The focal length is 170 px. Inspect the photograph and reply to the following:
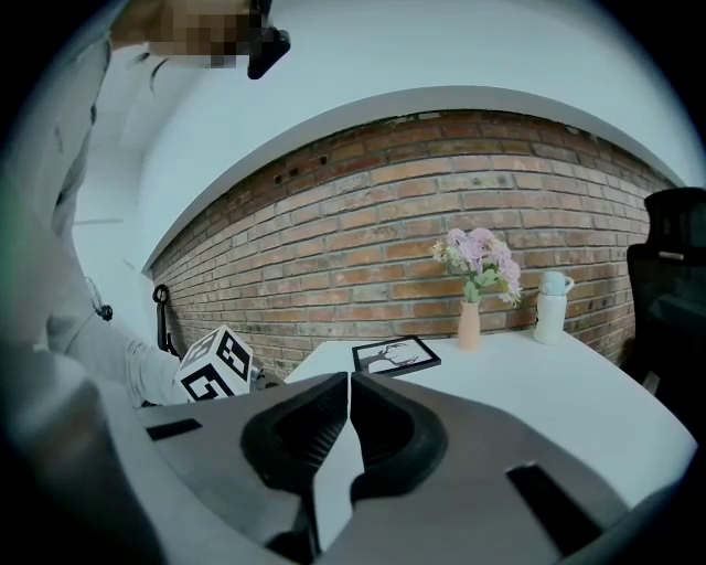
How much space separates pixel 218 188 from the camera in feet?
1.718

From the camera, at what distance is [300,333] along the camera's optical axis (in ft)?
2.015

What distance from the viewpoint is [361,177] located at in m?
0.450

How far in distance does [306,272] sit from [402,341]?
38.4 cm

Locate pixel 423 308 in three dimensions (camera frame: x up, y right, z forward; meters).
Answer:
(-0.065, 0.204, 0.464)

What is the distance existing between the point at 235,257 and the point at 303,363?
1.879 ft

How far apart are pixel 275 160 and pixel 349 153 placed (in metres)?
0.306

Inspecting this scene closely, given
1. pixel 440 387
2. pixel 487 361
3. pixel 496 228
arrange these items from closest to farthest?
pixel 440 387 → pixel 487 361 → pixel 496 228

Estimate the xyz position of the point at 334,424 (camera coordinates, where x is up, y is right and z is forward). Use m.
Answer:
(-0.088, -0.012, 0.088)

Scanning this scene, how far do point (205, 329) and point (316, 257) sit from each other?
100.7 cm

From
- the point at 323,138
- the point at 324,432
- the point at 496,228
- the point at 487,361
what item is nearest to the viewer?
the point at 324,432

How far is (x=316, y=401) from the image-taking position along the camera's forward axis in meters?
0.075

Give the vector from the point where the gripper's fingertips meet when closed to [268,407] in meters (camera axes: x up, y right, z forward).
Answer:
(-0.001, -0.031, -0.046)

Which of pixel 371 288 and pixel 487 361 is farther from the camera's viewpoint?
pixel 371 288

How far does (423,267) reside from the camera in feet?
1.463

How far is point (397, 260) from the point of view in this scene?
46.6 centimetres

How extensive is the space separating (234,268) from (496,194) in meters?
1.023

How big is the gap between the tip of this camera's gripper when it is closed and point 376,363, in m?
0.319

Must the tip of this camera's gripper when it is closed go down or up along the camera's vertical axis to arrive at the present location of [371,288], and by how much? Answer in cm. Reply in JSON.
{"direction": "up", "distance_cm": 4.6}

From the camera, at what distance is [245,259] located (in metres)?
0.644

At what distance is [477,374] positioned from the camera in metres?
0.276

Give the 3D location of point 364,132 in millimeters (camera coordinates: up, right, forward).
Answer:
(483, 36, 416)

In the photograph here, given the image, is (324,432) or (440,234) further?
(440,234)

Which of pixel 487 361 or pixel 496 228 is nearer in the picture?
pixel 487 361

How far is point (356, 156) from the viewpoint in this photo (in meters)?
0.440

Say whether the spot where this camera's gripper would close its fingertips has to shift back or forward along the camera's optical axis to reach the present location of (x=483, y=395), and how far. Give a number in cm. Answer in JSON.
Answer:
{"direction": "forward", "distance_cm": 11.3}

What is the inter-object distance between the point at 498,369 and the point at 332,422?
0.381 m
